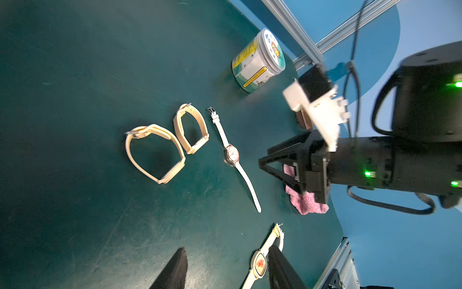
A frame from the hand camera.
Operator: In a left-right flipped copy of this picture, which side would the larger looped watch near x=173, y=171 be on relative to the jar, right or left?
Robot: right
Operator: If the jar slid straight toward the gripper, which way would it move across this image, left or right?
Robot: left
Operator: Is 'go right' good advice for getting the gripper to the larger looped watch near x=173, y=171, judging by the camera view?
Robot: no
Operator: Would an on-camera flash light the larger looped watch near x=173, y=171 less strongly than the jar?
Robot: no
